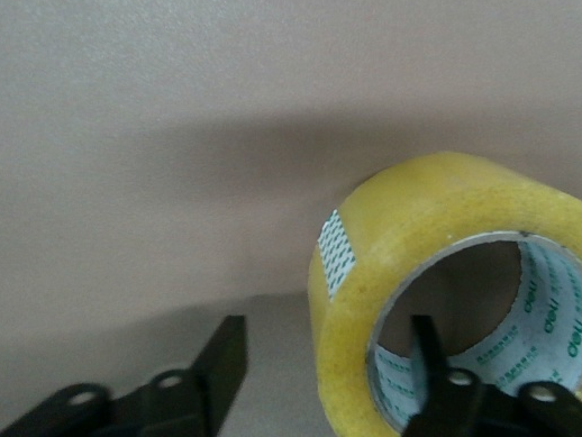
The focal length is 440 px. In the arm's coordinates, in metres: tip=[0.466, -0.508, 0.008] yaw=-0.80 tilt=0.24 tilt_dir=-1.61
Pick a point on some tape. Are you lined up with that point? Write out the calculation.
Tape: at (464, 234)
Going straight down, the gripper lands at: (327, 336)
Gap right in the image ≈ 0.036 m
Gap up in the image ≈ 0.054 m
Image right, in the arm's axes = (cos(yaw), sin(yaw)) = (cos(-0.80), sin(-0.80)) = (0.697, -0.717)
Image up, in the arm's axes = (-sin(yaw), cos(yaw)) = (0.717, 0.697)
Move = gap right · image right + gap up · image up = 0.036 · (0.697, -0.717) + 0.054 · (0.717, 0.697) = (0.064, 0.012) m
Goal = tip + move = (0.466, -0.508) + (0.064, 0.012) = (0.530, -0.496) m
Length of the move = √(0.064² + 0.012²) = 0.065 m
Lined up (within 0.02 m)? 0.065 ≥ 0.02, so no
